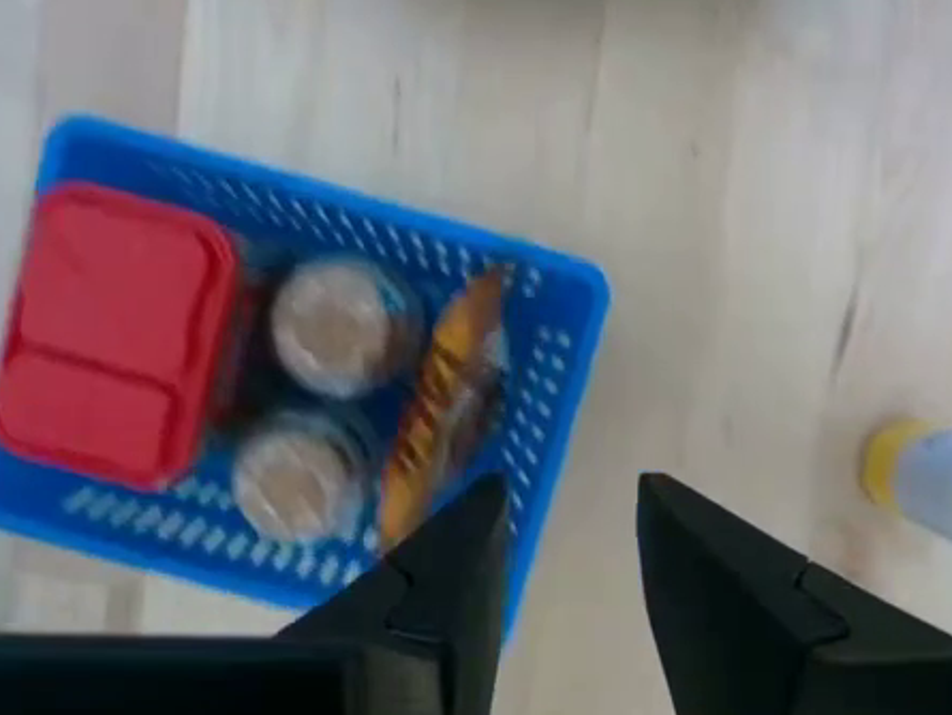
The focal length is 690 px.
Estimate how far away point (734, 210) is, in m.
0.238
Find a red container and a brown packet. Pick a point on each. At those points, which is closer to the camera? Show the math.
Red container: pixel (105, 330), depth ≈ 15.6 cm
Brown packet: pixel (437, 397), depth ≈ 18.1 cm
Depths: 15.6 < 18.1
Closer: red container
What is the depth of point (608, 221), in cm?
23.7
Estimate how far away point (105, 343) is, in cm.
15.6
